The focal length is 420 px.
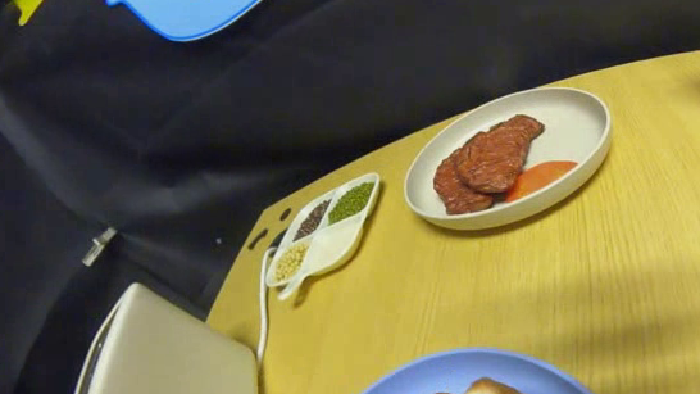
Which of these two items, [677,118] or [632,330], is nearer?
[632,330]

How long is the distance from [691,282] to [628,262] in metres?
0.045

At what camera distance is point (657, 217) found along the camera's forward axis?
0.225 meters

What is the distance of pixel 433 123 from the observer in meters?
0.606

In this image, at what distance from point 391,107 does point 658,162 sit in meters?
0.400

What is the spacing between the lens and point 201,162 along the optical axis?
781 millimetres

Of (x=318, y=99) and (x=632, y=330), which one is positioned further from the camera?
(x=318, y=99)

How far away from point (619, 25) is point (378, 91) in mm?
338

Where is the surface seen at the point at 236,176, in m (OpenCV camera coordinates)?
(-0.217, -0.055, 0.788)

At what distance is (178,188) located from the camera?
845mm

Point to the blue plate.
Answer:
(477, 374)

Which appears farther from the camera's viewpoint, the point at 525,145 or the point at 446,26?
the point at 446,26

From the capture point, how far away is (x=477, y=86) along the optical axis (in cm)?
54.8

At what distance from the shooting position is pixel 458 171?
37.3 centimetres

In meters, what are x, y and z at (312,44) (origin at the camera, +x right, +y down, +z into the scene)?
(-0.071, -0.254, 0.573)

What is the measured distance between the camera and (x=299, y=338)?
0.371 m

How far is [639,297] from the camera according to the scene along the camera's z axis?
0.188 m

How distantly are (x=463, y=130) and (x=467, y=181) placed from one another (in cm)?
12.0
